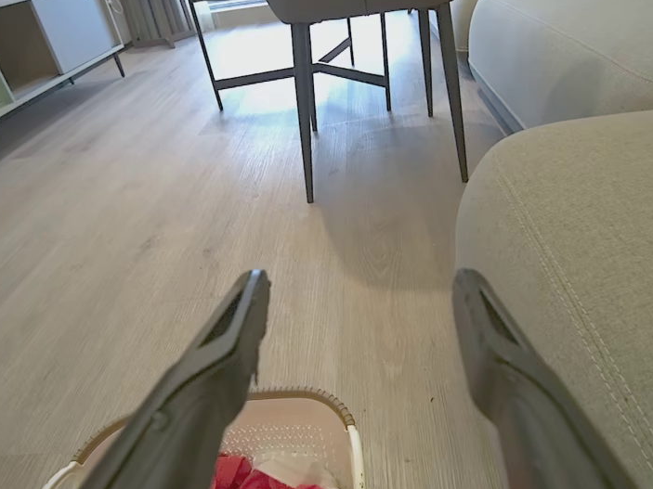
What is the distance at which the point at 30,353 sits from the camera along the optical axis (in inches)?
34.42

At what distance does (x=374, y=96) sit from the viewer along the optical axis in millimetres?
1646

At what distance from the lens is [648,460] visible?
0.237 m

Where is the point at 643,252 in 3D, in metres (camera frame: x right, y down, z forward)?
(0.216, 0.006, 0.298)

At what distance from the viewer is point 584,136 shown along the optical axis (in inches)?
16.93

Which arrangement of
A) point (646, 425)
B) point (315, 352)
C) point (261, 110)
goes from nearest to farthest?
point (646, 425) < point (315, 352) < point (261, 110)

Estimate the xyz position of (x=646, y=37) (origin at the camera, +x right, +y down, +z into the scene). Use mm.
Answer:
(493, -319, 645)

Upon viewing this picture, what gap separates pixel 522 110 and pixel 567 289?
2.725 ft

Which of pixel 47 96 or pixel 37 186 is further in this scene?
pixel 47 96

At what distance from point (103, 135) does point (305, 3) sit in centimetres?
123.0

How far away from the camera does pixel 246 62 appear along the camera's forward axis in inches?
94.78

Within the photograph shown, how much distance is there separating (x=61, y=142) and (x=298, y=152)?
1066 mm

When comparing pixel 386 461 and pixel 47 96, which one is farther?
pixel 47 96

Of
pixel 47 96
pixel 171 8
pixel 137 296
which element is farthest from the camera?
pixel 171 8

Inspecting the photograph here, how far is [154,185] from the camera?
135.7 centimetres

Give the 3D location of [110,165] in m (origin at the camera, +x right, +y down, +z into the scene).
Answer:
(-0.713, -0.264, 1.540)

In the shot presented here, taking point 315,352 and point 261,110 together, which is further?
point 261,110

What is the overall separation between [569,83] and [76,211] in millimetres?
1272

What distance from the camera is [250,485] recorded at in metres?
0.530

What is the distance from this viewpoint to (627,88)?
60.8cm

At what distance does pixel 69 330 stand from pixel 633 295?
92.9 centimetres

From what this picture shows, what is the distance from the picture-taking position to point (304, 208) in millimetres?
1099

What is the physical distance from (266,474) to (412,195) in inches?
27.44
